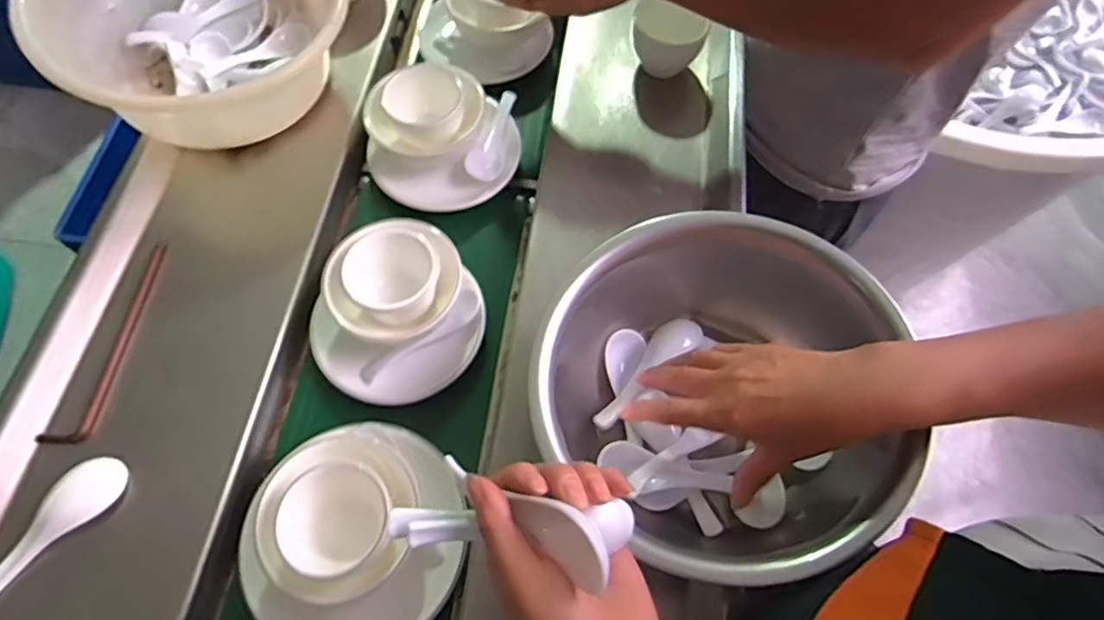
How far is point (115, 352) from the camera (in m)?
0.533
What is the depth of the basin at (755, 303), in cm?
45.3
